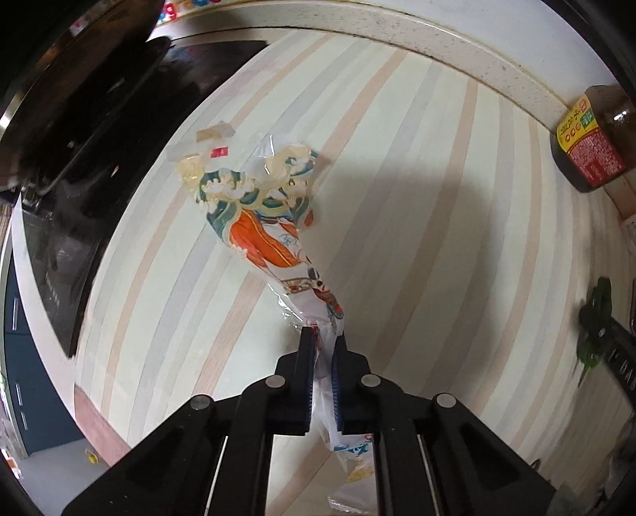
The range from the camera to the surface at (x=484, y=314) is 122 millimeters.
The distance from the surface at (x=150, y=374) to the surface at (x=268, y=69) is 280 millimeters.
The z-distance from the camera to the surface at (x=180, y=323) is 131 millimeters.
